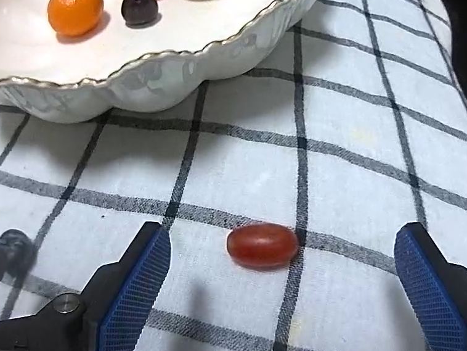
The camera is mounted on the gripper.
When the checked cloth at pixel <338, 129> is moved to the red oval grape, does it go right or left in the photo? left
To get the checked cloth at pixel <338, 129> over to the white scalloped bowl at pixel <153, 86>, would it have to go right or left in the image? left
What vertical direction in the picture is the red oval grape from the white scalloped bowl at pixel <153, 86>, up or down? down
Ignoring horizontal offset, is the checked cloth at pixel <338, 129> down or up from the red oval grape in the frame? up
